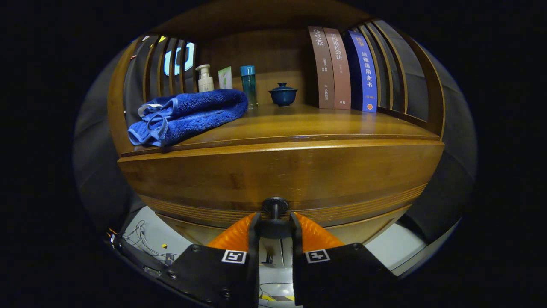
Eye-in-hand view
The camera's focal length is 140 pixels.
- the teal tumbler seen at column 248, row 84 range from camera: 0.31 m.
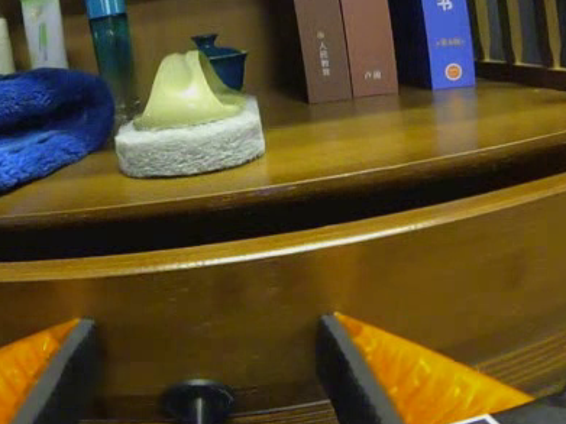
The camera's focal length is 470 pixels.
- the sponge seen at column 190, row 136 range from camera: 0.20 m.
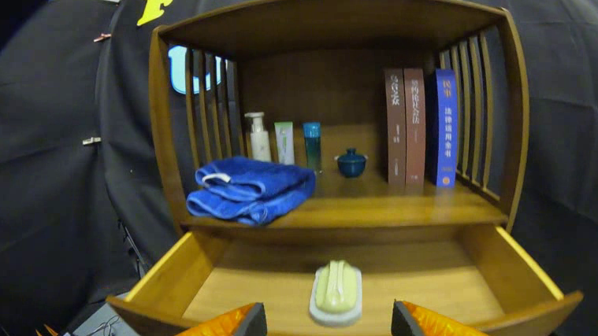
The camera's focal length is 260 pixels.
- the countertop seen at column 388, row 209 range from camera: 0.38 m.
